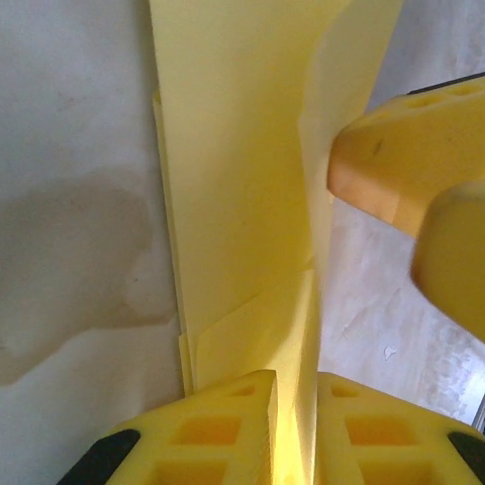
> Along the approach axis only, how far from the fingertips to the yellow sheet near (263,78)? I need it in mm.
The yellow sheet near (263,78) is 24 millimeters ahead.
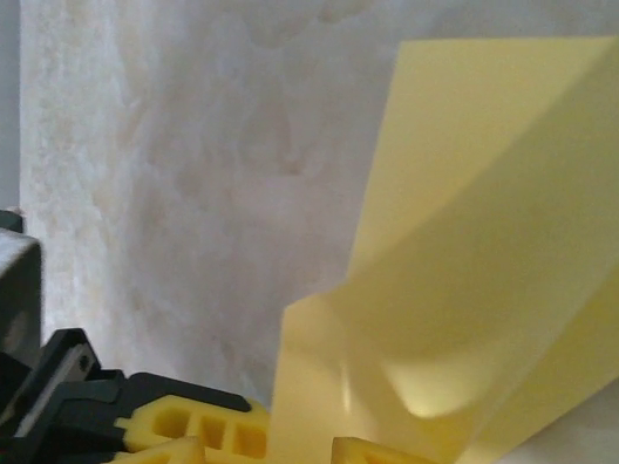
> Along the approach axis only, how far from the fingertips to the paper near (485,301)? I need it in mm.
The paper near (485,301) is 6 millimeters ahead.
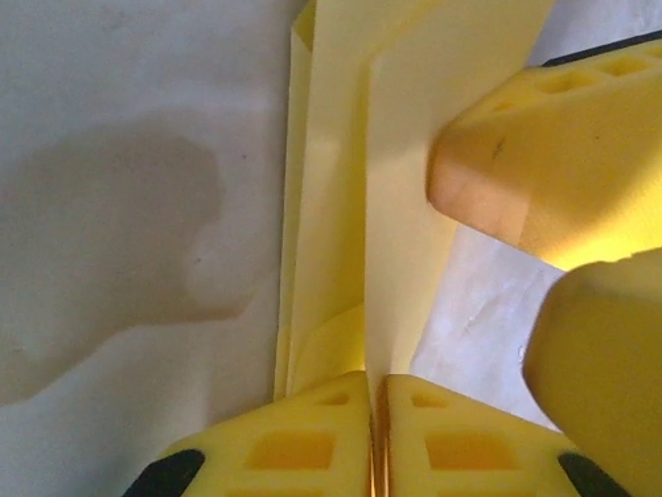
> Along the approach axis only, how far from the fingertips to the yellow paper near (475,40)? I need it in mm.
The yellow paper near (475,40) is 36 millimeters ahead.
